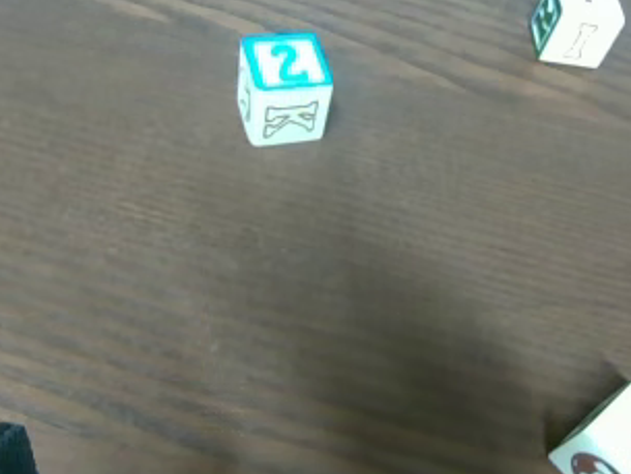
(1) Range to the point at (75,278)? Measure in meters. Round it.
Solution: 0.22 m.
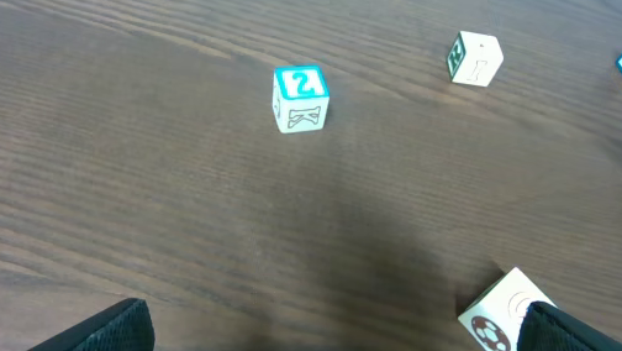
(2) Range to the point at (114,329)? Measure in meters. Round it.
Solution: 0.08 m.
